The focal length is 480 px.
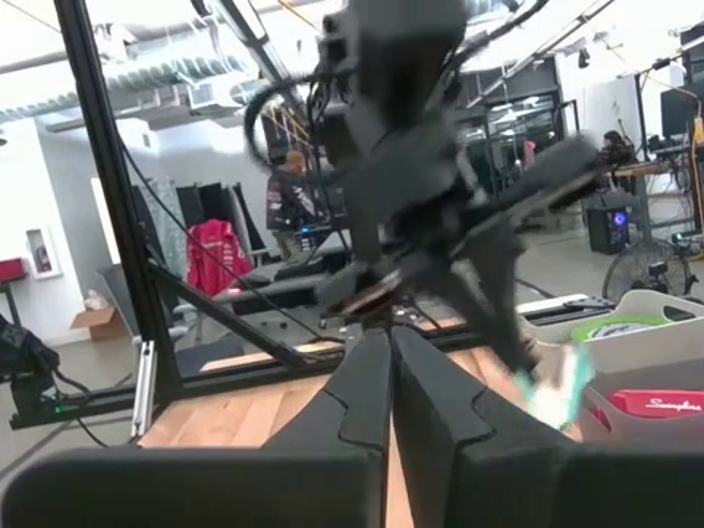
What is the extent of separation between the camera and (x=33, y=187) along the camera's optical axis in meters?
4.83

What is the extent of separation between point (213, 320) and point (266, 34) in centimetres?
332.6

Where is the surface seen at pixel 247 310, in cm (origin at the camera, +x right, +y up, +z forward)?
(-29.2, -12.9, 132.3)

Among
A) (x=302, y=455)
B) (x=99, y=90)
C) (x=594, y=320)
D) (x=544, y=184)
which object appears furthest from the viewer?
(x=99, y=90)

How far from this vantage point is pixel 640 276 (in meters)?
2.63

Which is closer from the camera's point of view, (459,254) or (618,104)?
(459,254)

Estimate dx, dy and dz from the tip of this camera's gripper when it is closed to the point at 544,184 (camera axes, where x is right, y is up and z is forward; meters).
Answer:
(0.093, 0.062, 0.145)

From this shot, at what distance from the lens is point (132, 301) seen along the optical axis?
2.478 feet

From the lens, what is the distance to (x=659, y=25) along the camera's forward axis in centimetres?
490.0

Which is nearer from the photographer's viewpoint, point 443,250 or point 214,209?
point 443,250

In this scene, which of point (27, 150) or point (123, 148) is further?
point (27, 150)

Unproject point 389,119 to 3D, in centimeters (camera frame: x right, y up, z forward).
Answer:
(2.3, 8.8, 29.1)

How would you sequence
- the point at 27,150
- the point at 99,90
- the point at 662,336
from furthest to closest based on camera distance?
the point at 27,150
the point at 99,90
the point at 662,336

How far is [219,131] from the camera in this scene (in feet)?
16.07

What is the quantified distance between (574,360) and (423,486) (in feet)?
0.70

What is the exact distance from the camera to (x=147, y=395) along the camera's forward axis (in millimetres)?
714

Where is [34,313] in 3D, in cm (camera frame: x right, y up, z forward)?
(-333.2, -51.6, 492.4)

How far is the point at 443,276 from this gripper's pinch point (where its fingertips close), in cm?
17.0

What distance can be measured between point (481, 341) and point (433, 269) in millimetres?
49

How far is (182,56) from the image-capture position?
4.09 m

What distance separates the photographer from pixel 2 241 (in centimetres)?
481.7

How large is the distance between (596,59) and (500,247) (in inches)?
223.69

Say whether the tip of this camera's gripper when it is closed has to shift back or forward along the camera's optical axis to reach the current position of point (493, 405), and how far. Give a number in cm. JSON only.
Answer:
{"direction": "back", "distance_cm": 4.0}

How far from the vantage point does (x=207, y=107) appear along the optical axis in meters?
4.86

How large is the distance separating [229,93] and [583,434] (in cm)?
501.7

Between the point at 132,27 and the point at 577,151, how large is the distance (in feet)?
14.90

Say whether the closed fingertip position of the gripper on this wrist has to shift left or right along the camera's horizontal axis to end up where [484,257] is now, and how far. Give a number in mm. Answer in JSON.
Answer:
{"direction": "right", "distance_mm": 64}
